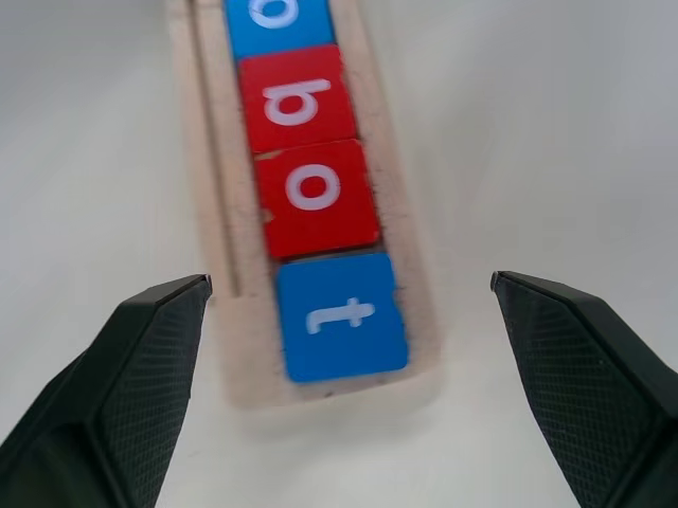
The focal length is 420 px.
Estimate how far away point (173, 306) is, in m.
0.08
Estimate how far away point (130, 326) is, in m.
0.07
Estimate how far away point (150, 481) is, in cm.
7.0
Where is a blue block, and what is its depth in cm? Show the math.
Pixel: (340, 314)
Edge pixels: (333, 258), (349, 376)
Apparent span = √((349 - 333)² + (376 - 258)²) = 119 px
Real span ≈ 3.0 cm
Depth = focal length × real span / apparent span = 420 × 3.0 / 119 = 10.6 cm
